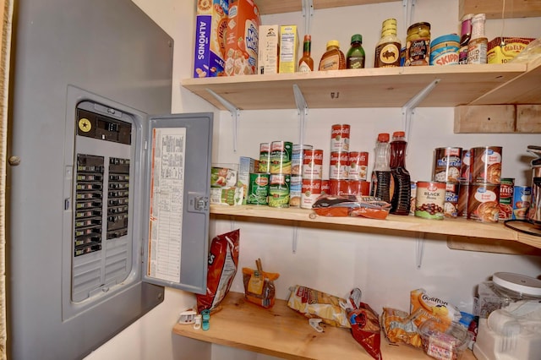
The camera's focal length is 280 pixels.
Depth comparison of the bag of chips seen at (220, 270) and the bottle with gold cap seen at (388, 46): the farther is the bag of chips.
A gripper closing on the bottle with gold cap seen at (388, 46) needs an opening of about 3.1 inches.
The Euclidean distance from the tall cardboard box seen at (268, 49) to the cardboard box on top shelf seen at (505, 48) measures 29.9 inches.
